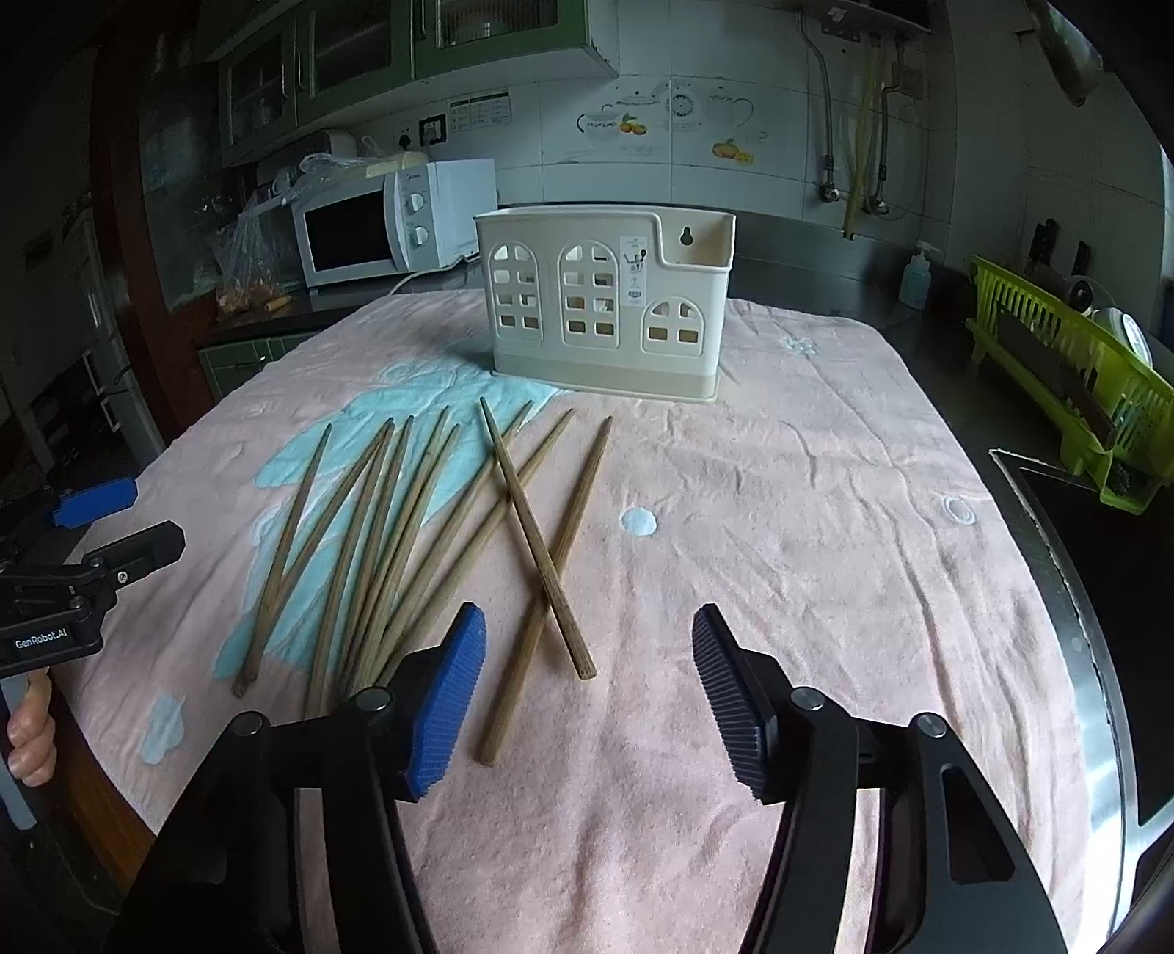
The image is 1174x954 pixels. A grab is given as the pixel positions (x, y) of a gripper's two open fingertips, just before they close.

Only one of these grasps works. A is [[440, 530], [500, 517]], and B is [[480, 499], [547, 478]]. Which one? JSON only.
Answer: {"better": "B", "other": "misses"}

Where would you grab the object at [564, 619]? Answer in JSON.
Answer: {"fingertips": [[495, 529], [557, 514]]}

